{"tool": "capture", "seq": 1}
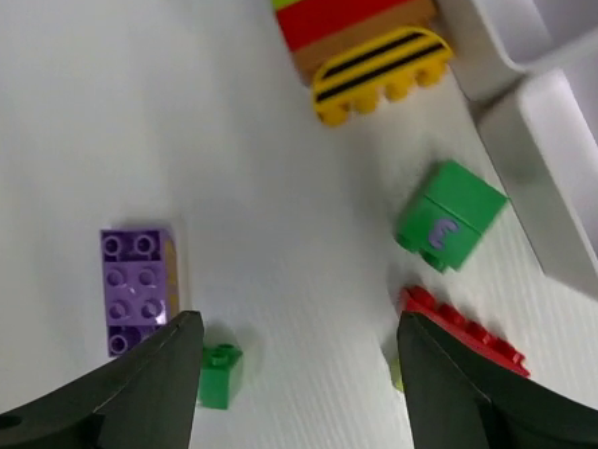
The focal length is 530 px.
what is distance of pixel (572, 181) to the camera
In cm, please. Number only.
24.7
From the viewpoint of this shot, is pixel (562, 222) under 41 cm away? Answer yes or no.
yes
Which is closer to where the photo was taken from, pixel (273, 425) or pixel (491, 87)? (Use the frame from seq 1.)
pixel (491, 87)
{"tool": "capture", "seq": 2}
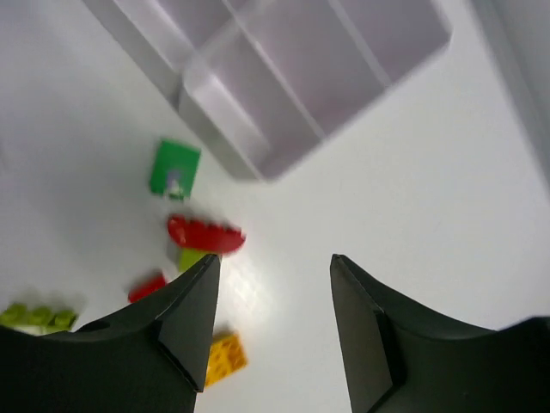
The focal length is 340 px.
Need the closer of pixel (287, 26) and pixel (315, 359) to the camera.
pixel (287, 26)
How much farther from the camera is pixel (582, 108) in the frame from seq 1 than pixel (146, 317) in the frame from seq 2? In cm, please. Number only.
16.7
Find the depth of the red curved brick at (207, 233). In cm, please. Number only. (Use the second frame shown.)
26.8
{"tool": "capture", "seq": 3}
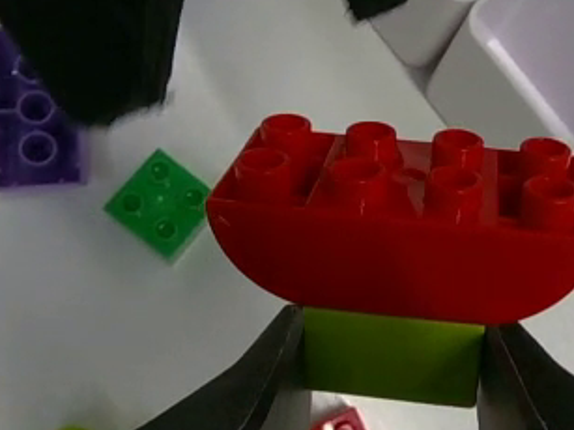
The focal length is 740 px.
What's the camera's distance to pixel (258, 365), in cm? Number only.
11.2
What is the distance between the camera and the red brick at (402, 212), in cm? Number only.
11.7
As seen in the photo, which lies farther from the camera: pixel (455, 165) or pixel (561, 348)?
pixel (561, 348)
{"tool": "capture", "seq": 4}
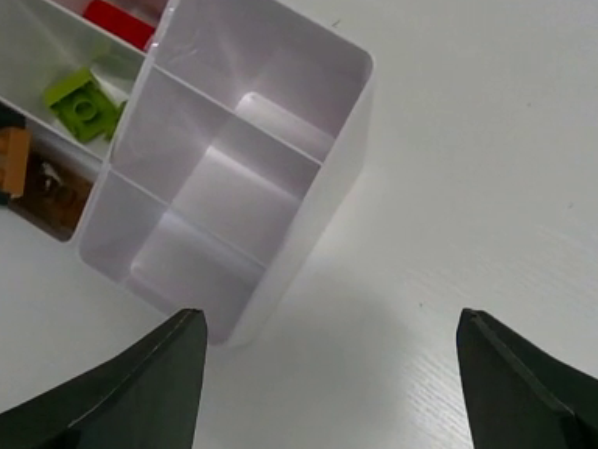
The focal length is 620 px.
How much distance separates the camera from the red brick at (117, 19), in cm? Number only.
36.9
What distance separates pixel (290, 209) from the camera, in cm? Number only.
38.0
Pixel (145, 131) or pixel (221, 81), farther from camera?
pixel (221, 81)
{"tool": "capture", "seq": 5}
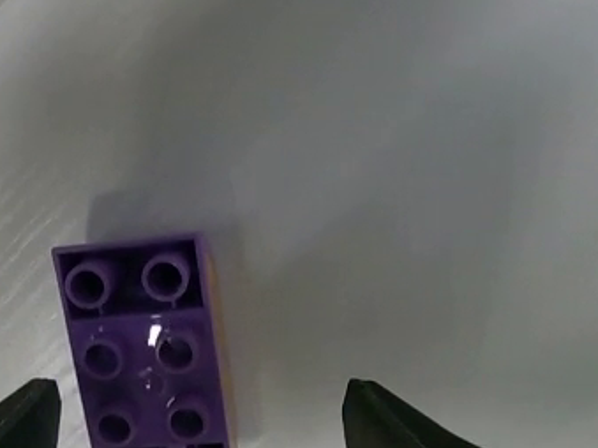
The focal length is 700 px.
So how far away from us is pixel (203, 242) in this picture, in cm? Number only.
13.9
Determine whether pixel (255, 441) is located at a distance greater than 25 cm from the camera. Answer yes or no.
no
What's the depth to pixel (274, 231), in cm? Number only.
15.6
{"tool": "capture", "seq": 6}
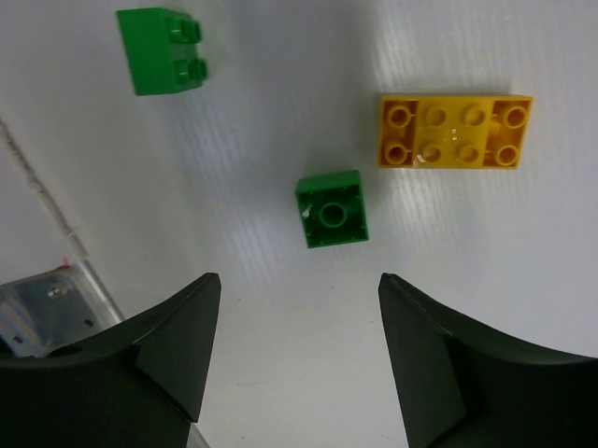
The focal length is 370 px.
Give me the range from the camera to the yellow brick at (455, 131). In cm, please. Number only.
15.8
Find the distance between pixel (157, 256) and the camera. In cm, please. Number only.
22.3
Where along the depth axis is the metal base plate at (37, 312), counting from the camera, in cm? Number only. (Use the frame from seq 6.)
21.2
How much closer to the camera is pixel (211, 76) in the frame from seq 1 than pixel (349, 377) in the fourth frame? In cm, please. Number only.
9.5
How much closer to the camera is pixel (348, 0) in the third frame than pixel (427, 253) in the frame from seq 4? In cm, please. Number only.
20.6
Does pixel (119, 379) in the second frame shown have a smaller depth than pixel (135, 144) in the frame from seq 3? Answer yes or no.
yes
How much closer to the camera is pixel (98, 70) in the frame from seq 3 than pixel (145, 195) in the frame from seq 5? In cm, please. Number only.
6.5
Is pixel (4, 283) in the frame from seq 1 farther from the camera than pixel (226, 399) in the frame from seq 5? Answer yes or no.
yes
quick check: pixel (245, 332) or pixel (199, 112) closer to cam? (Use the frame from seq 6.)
pixel (199, 112)
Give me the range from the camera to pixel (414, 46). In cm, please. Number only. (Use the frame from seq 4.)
39.6
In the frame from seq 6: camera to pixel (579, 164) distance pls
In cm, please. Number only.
17.8
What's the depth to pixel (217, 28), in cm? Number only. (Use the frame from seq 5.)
14.6
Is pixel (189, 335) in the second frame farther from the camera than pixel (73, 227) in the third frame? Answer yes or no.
no
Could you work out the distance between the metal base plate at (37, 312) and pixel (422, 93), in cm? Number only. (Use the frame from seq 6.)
24.3
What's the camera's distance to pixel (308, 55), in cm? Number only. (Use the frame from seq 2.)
27.6
